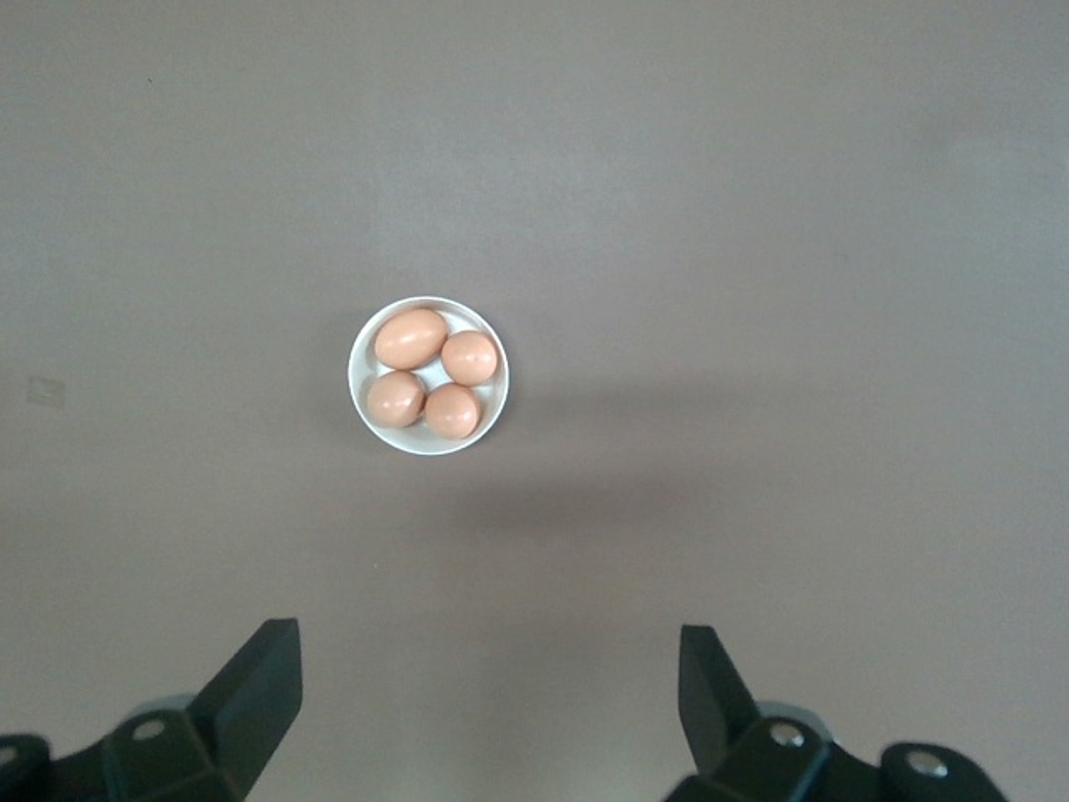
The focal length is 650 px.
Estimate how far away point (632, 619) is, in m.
0.569
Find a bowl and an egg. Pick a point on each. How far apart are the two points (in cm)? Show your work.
Bowl: at (413, 438), depth: about 49.8 cm
Egg: at (410, 338), depth: about 48.3 cm
Difference across the image: about 7.6 cm
Depth difference = 49.8 - 48.3 = 1.5 cm
Straight-line distance = sqrt(difference across the image^2 + depth difference^2) = sqrt(7.6^2 + 1.5^2) = 7.7 cm
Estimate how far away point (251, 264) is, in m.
0.509
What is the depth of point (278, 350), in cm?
52.1
